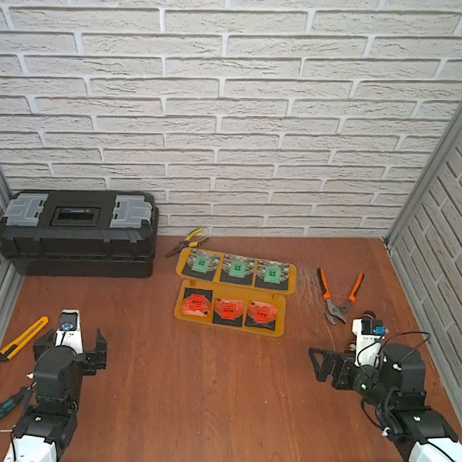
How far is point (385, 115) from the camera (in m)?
0.96
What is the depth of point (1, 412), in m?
0.85
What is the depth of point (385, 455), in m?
0.84
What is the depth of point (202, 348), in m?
0.99
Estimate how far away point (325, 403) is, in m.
0.90
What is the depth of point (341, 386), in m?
0.74
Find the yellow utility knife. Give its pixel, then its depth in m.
(26, 337), 0.988 m
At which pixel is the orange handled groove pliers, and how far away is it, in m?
(334, 313), 1.044 m
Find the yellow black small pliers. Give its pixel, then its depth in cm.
(191, 240), 122.3 cm
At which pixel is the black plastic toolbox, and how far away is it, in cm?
(63, 233), 100.7 cm
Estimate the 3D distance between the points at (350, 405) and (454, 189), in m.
0.61
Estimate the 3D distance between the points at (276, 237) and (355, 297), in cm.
31.0
